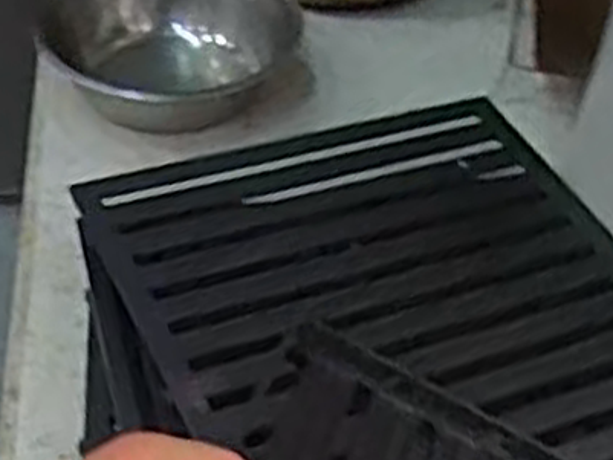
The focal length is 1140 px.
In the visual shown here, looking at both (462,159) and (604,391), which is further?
(462,159)

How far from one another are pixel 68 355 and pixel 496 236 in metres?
0.295

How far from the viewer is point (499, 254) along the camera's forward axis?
30.31 inches

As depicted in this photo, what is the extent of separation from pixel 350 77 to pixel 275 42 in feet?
0.233

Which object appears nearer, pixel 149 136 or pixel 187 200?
pixel 187 200

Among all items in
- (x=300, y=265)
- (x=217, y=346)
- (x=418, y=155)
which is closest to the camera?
(x=217, y=346)

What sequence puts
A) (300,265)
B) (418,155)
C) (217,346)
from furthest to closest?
(418,155)
(300,265)
(217,346)

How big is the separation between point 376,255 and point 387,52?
12.44 inches

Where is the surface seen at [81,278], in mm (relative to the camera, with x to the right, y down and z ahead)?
(-156, 34, 786)

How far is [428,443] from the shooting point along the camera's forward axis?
447 millimetres

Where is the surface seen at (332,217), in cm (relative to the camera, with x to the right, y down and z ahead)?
(1.7, -0.8, 76.7)

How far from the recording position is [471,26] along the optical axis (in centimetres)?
103.8

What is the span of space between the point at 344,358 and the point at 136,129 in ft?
1.514

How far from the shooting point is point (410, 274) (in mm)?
743

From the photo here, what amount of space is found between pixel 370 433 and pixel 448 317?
29.4 centimetres

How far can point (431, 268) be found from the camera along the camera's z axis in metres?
0.750

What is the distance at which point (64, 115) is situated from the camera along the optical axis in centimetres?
91.3

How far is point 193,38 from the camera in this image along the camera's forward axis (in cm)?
99.3

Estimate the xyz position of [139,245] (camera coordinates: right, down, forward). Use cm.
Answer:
(-10.6, 1.0, 72.0)

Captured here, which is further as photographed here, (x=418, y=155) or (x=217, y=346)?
(x=418, y=155)

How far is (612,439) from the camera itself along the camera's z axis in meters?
0.683

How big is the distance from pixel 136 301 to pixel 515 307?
0.237 meters

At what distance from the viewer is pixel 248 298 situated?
27.79 inches
